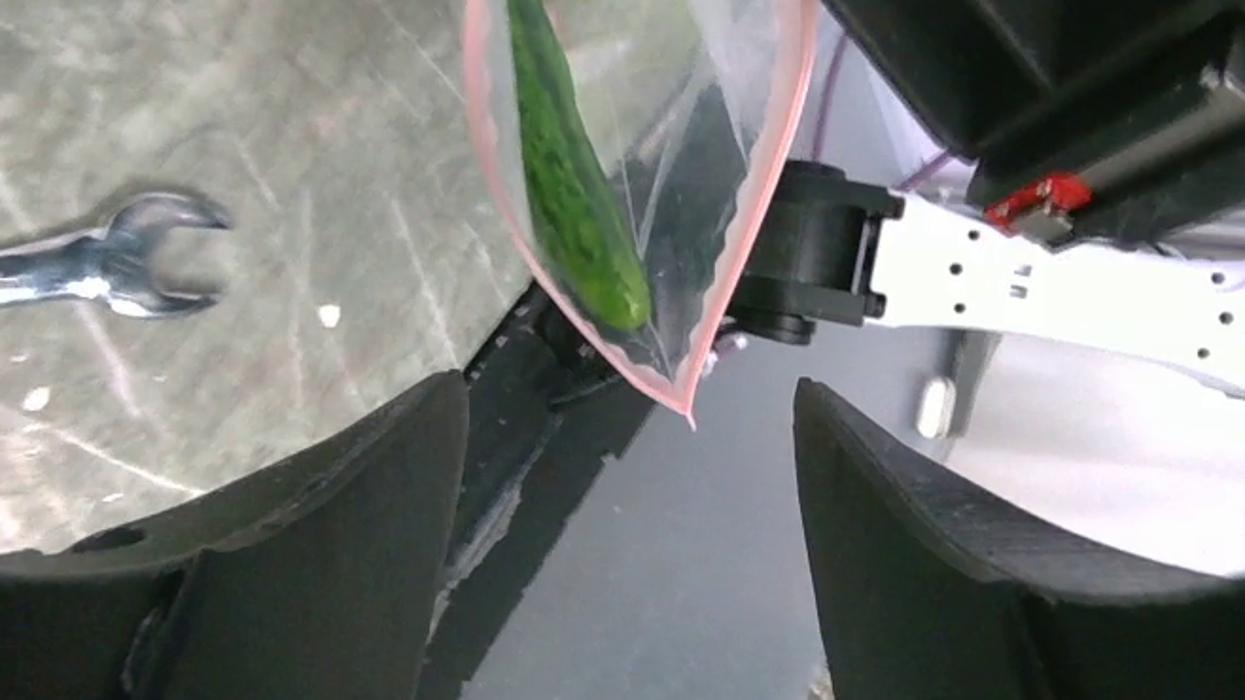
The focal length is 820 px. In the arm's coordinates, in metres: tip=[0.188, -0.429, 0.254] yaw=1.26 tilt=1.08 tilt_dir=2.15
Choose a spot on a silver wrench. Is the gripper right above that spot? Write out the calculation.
Silver wrench: at (89, 263)
Going straight down, the gripper lands at: (170, 287)
Offset right in the picture ≈ -0.025 m
Offset up in the picture ≈ 0.010 m
Picture right, in the arm's axes = (cos(yaw), sin(yaw)) = (cos(1.26), sin(1.26)) = (0.306, 0.952)
Picture up, in the arm's axes = (-sin(yaw), cos(yaw)) = (-0.952, 0.306)
Move = offset right * picture right + offset up * picture up = -0.025 * (0.306, 0.952) + 0.010 * (-0.952, 0.306) = (-0.017, -0.021) m
Goal = tip + move = (0.188, -0.429) + (-0.017, -0.021) = (0.171, -0.450) m
Length of the move = sqrt((-0.017)^2 + (-0.021)^2) = 0.027 m
Lined up (within 0.02 m)? 0.027 >= 0.02, so no
